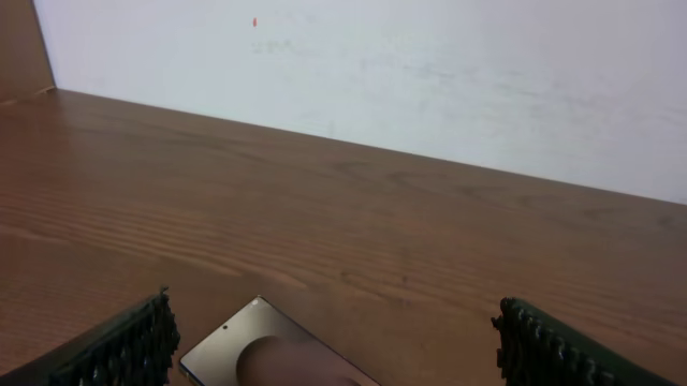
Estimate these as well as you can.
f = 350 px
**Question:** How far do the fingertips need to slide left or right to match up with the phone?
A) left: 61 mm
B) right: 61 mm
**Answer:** A)

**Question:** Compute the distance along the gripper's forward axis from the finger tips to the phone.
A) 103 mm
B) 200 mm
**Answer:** A)

